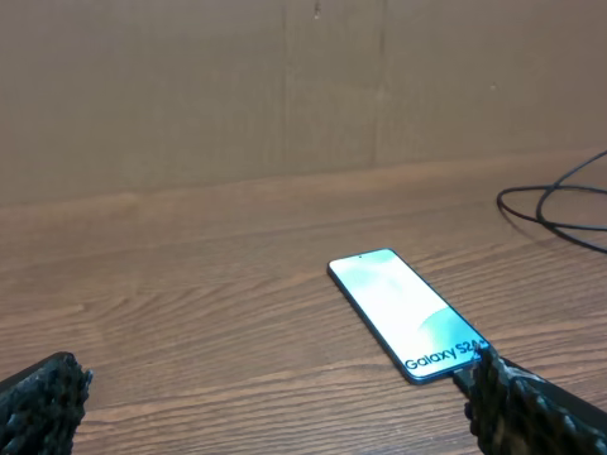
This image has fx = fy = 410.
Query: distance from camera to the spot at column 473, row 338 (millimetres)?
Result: The camera is 330 mm from the spot at column 473, row 338.
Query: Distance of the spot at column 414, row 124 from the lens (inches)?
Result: About 26.2 in.
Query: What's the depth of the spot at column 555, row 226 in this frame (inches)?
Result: Depth: 19.7 in.
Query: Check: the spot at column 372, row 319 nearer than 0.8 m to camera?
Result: yes
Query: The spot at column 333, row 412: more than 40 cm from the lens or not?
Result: no
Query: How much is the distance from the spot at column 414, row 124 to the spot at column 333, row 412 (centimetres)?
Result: I get 50.7 cm.
